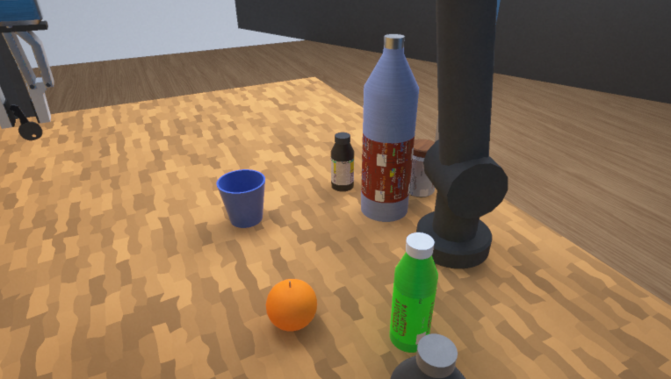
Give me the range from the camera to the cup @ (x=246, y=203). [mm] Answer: 702
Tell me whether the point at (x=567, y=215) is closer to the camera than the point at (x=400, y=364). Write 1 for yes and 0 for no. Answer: 0
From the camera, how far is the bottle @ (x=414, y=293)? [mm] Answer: 463
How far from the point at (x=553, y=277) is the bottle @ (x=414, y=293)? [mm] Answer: 289
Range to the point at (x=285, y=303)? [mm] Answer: 514
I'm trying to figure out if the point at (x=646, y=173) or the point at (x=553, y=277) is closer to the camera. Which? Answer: point at (x=553, y=277)
